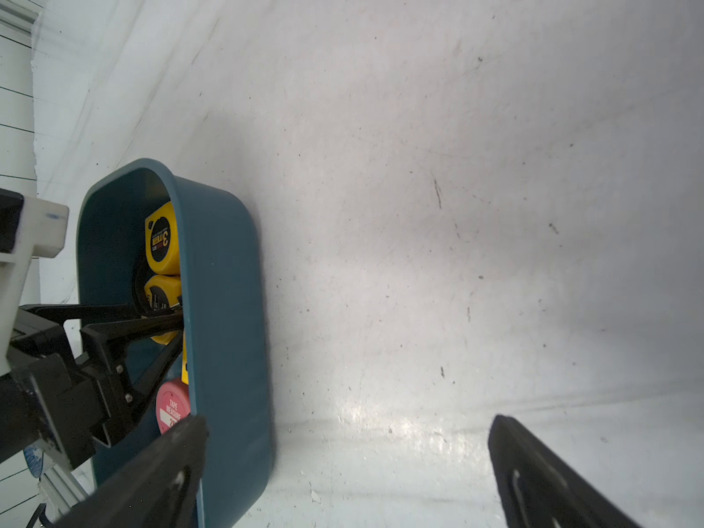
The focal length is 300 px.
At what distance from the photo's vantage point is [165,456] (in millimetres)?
75

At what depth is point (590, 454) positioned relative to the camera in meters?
0.123

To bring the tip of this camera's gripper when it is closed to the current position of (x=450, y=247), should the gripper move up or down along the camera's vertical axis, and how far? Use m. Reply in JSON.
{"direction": "up", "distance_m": 0.059}

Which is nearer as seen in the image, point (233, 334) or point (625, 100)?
point (625, 100)

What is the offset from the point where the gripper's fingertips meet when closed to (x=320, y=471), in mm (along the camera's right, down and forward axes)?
(-20, 79, 102)

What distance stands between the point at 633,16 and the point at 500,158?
2.40 inches

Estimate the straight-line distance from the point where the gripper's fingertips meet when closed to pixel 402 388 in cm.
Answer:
7.7

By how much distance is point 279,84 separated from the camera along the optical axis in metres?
0.207

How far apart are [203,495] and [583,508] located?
6.95 inches

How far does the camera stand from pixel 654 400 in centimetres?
11.3

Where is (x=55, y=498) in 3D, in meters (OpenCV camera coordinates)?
(-0.461, 0.341, 0.450)

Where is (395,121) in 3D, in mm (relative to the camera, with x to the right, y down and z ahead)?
(24, -73, 163)

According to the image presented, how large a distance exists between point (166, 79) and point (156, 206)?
0.129 m

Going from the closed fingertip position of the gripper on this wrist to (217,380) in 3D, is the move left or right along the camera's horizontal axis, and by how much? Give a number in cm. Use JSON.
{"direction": "left", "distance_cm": 7.7}

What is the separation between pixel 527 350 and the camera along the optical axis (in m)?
0.134

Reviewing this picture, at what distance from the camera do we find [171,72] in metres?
0.280

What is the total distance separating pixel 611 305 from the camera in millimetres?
118

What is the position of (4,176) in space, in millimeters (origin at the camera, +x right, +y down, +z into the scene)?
(-622, -147, 516)

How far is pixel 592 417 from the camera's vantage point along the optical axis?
12.2 centimetres

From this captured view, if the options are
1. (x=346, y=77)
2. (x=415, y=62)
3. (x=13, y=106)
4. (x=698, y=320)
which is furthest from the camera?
(x=13, y=106)

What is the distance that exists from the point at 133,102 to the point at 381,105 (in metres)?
0.308

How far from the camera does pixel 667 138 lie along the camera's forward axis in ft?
0.357

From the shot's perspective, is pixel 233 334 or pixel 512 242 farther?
pixel 233 334

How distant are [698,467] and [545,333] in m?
0.060

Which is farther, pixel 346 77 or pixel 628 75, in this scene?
pixel 346 77

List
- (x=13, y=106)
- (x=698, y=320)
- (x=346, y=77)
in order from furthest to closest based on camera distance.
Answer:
1. (x=13, y=106)
2. (x=346, y=77)
3. (x=698, y=320)

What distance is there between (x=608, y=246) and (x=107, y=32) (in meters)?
0.528
